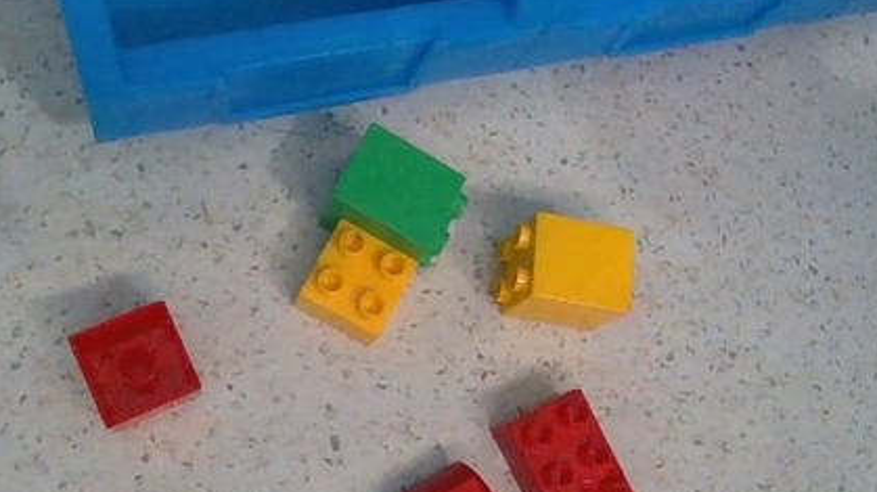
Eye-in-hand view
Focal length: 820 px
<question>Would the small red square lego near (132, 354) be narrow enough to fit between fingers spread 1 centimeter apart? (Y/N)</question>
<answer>N</answer>
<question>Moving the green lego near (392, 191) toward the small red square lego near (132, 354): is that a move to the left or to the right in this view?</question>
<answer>left</answer>
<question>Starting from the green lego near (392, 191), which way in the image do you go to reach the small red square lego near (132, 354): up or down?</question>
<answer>down</answer>
